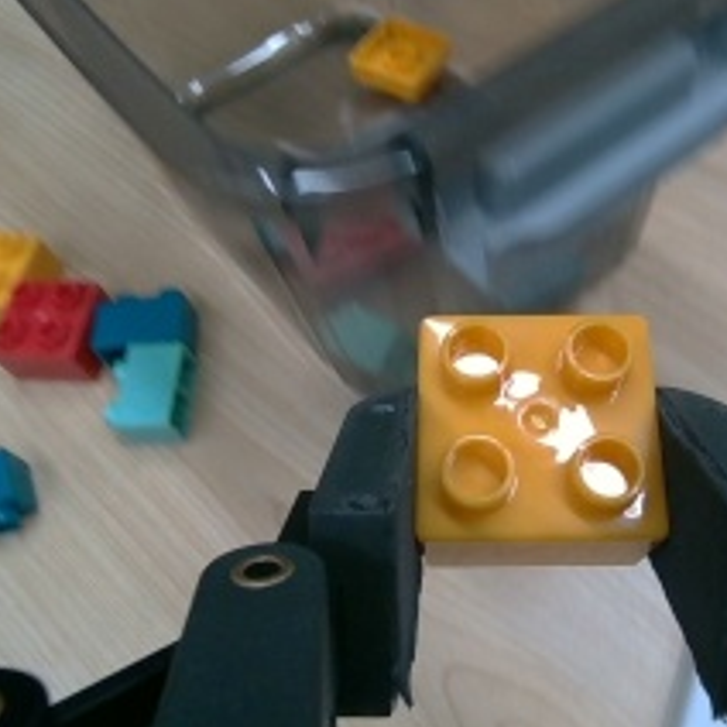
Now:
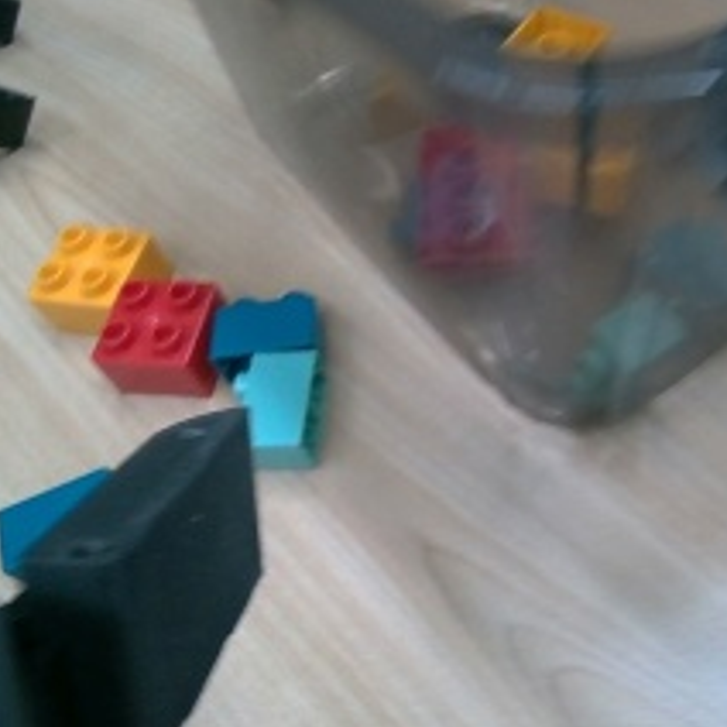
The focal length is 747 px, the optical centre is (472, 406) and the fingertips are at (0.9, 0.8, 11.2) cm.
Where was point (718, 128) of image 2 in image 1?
[400, 203]
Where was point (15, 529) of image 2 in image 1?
out of view
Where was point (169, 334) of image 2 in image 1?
[54, 331]
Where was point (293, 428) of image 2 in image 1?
[162, 410]
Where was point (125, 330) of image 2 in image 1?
[15, 328]
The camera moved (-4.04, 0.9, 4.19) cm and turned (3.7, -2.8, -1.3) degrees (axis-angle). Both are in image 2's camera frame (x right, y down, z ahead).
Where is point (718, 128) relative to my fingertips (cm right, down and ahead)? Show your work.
Same point in image 1: (400, 203)
Lens distortion: small
With the camera's turn undone = (400, 203) rotated by (-3.7, 2.8, 1.3) degrees = (442, 253)
Shift in x = 442 - 718 = -276 px
Pixels from centre = 442 - 472 = -30 px
Depth = (focal length * move right - pixels from centre * move ahead) / shift = (747 * (-4.04) - (-30) * 4.19) / (-276) = (-3017.88 - (-125.7)) / (-276) = -2892.18 / (-276) = 10.5 cm
Right of the camera = (x - centre x) * depth / focal length = (718 - 472) * 10.5 / 747 = 3.5 cm
Down from the camera = (y - centre y) * depth / focal length = (128 - 406) * 10.5 / 747 = -3.9 cm
From the fingertips = (right, down, depth) - fingertips = (3.5, -3.9, 10.5) - (0.9, 0.8, 11.2) = (2.6, -4.7, -0.7) cm
Would closing now pinch that exact spot? no
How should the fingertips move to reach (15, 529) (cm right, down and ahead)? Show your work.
Same point in image 1: out of view, so can't triangulate
Estimated depth: about 19.7 cm
Right of the camera: about -12.2 cm
Down from the camera: about 3.3 cm
From the fingertips = (right, down, depth) - fingertips = (-12.2, 3.3, 19.7) - (0.9, 0.8, 11.2) = (-13.1, 2.5, 8.5) cm
Would closing now pinch that exact spot? no
